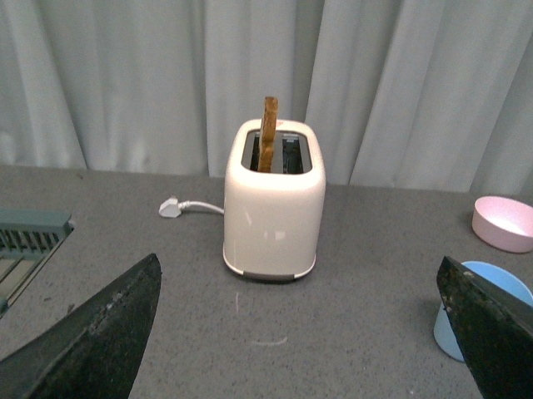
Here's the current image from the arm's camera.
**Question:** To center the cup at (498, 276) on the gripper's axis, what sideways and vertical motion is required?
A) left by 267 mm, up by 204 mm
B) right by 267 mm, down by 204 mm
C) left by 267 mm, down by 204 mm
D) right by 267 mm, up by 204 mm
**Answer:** B

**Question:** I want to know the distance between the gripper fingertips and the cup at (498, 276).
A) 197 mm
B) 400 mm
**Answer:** B

